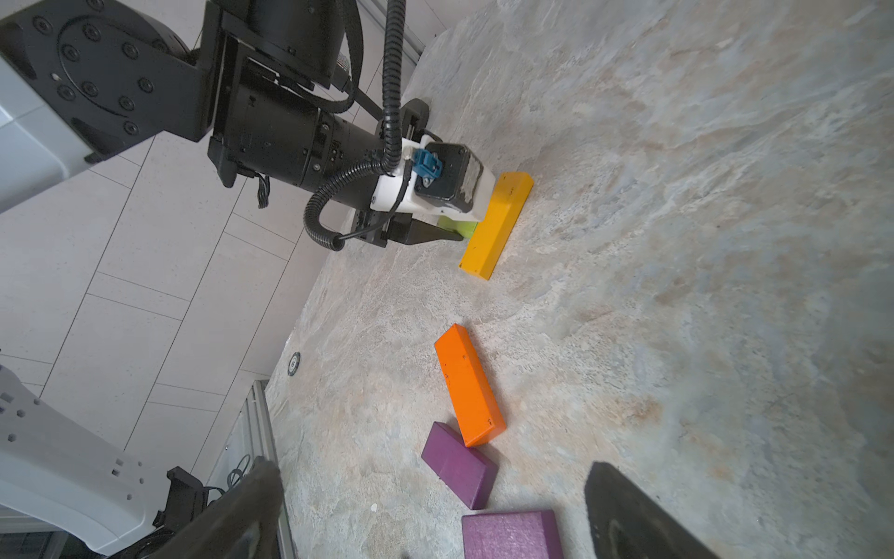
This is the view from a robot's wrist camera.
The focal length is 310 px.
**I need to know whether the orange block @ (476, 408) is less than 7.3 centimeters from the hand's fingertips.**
No.

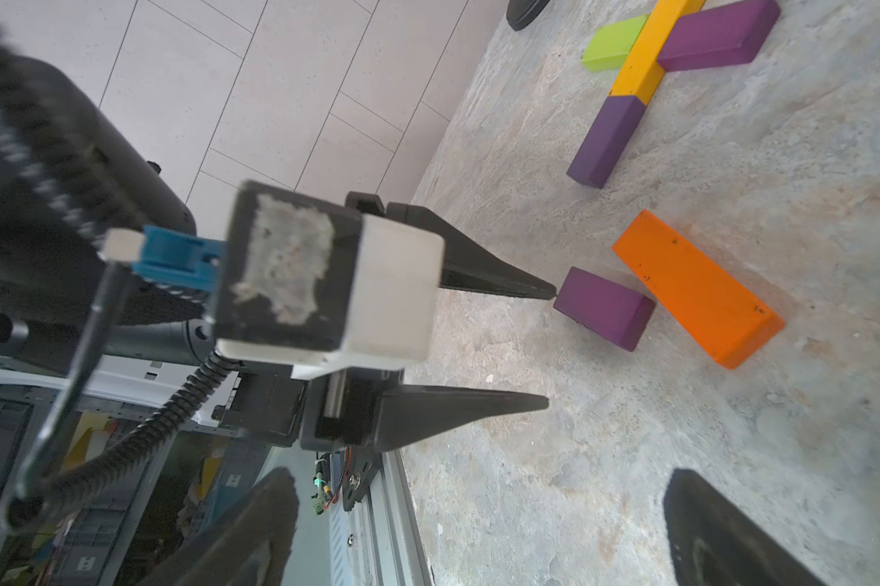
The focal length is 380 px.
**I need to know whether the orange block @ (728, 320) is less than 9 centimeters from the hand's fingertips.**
No.

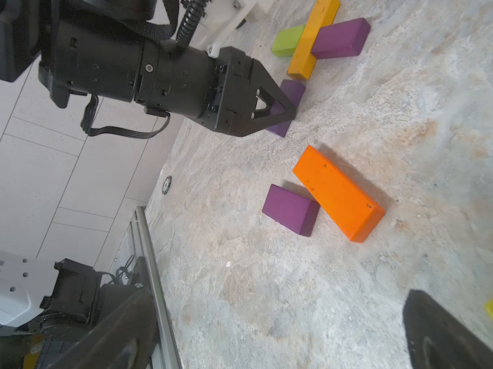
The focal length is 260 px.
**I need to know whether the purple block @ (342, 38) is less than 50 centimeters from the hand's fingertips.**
Yes.

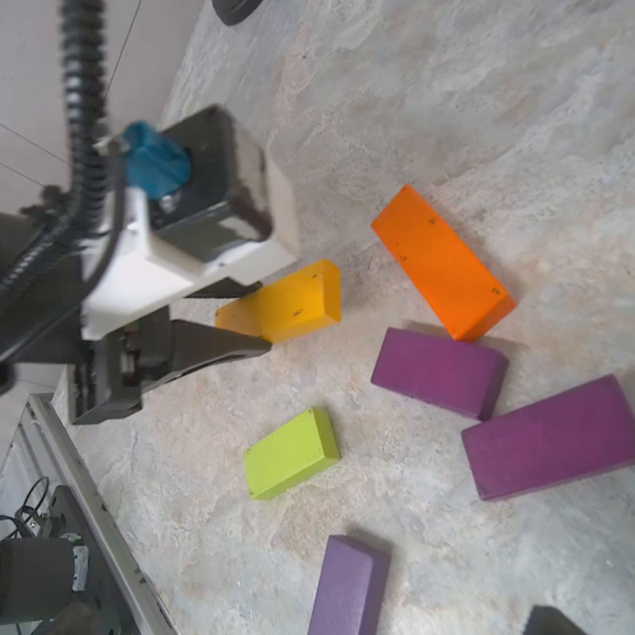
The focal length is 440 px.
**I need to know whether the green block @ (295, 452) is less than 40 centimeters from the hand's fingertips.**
Yes.

